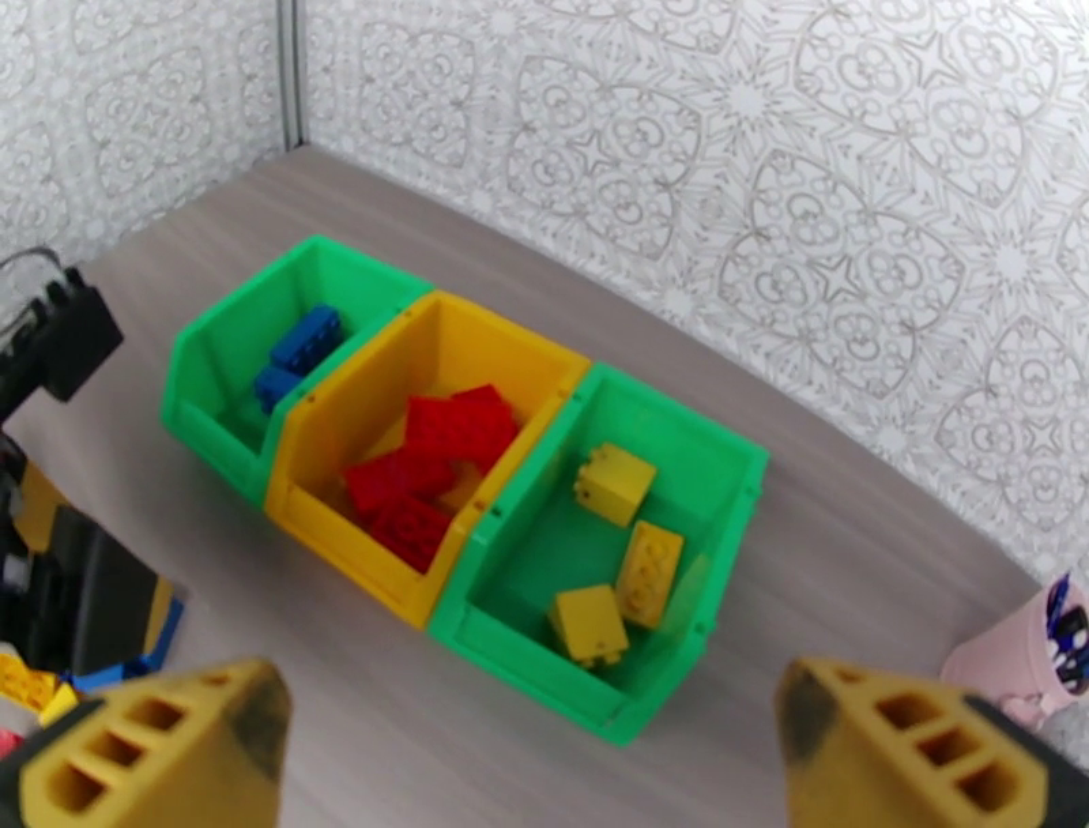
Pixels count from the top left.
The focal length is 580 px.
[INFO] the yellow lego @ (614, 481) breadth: 4 cm.
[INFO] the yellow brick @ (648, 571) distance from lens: 33 cm.
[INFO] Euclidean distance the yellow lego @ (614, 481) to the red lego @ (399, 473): 13 cm.
